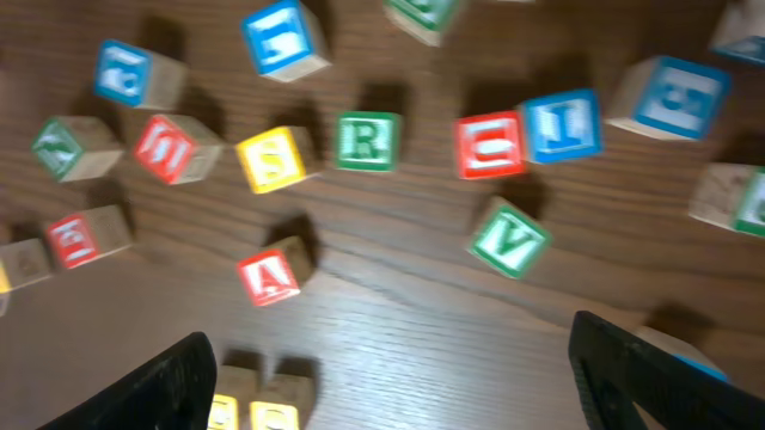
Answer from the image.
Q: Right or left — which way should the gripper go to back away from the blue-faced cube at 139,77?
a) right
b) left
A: a
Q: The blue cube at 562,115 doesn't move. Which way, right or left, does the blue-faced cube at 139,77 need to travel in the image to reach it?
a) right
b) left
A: a
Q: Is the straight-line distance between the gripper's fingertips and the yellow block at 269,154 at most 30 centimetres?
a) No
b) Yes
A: b
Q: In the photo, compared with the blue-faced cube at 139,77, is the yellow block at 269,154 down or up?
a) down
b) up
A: a
